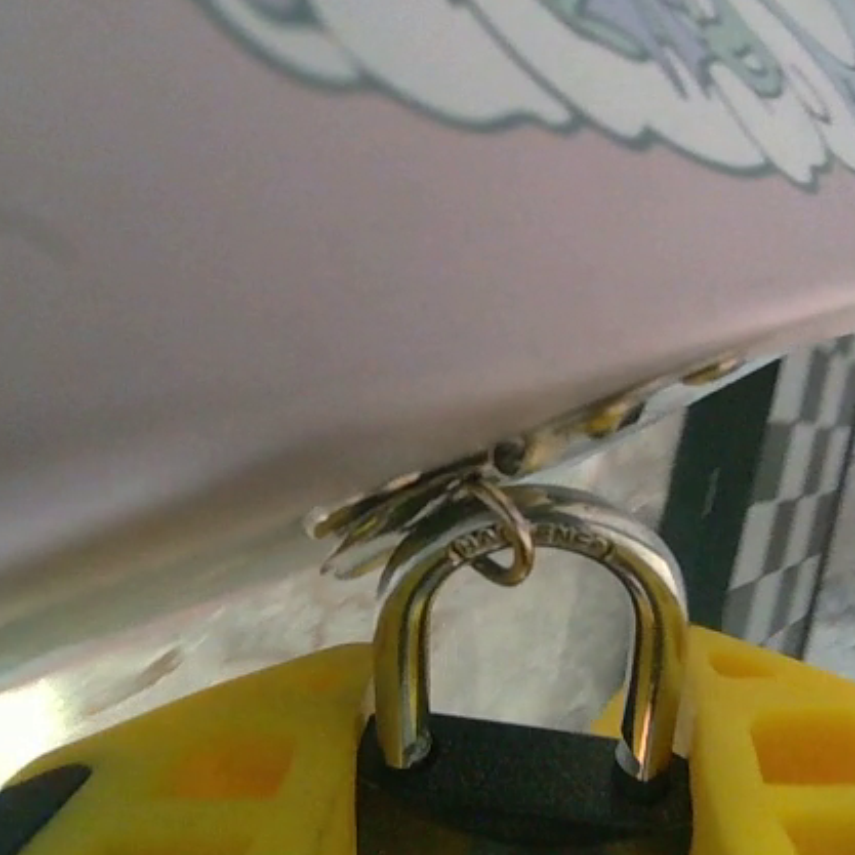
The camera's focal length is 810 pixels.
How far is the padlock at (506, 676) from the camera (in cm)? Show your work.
Real size ≈ 2.8 cm
Edges: (374, 676), (681, 676)
Size in the image = 681 - 374 = 307 px
Distance from the camera = focal length × real size / size in the image = 810 × 2.8 / 307 = 7.4 cm
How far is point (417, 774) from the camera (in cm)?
6.9
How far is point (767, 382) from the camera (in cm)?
38.2
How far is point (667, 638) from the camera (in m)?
0.073
